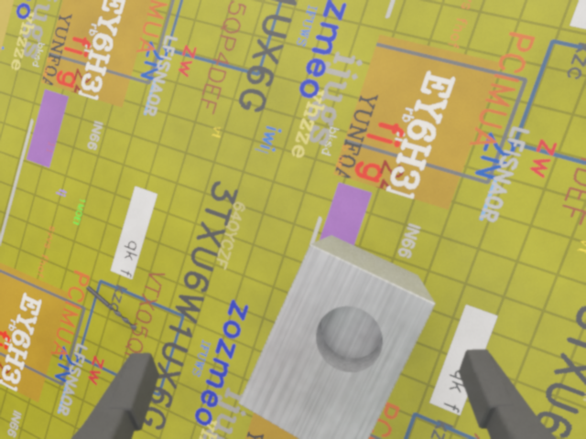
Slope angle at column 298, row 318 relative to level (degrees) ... 0°
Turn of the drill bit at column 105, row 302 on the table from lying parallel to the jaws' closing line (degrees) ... 37°
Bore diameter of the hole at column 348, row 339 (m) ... 0.028m
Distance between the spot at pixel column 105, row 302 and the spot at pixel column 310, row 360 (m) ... 0.177m
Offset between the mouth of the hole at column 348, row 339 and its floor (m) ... 0.017m
